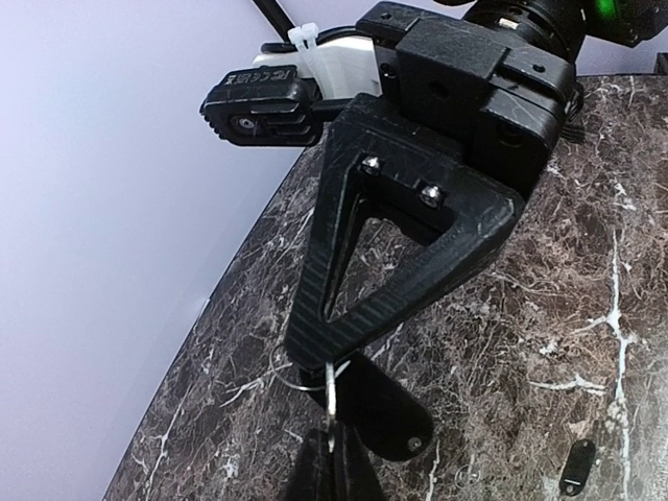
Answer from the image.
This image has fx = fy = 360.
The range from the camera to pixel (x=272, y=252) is 59.4 cm.
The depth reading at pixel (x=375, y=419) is 10.7 cm.
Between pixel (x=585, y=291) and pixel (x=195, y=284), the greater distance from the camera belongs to pixel (x=195, y=284).
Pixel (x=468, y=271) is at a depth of 10.0 cm.
